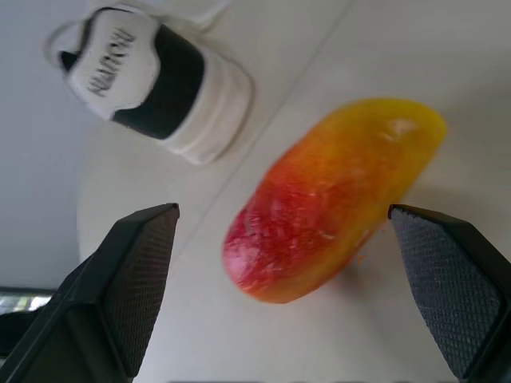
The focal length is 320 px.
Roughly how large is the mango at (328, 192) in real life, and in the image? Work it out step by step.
Physical span: about 10.2 cm
Endpoints: (244, 292), (406, 100)
Span in pixels = sqrt((406 - 244)^2 + (292 - 100)^2) = 251 px
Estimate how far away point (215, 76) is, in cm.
23.2
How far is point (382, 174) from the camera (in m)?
0.11
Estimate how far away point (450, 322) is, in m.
0.07
